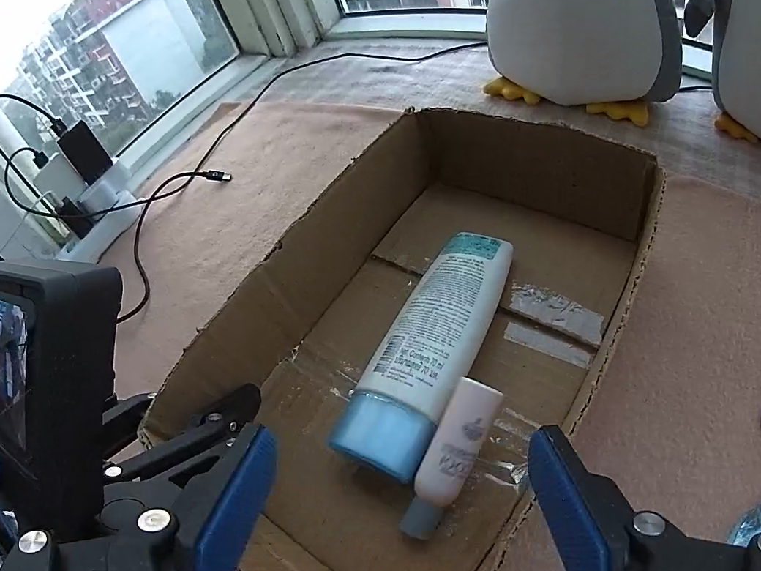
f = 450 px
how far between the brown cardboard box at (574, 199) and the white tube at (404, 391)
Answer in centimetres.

about 15.8 cm

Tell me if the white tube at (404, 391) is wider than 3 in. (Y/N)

N

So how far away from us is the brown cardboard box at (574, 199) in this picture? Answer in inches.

about 10.1 in

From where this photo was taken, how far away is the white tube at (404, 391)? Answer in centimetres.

about 19.8 cm

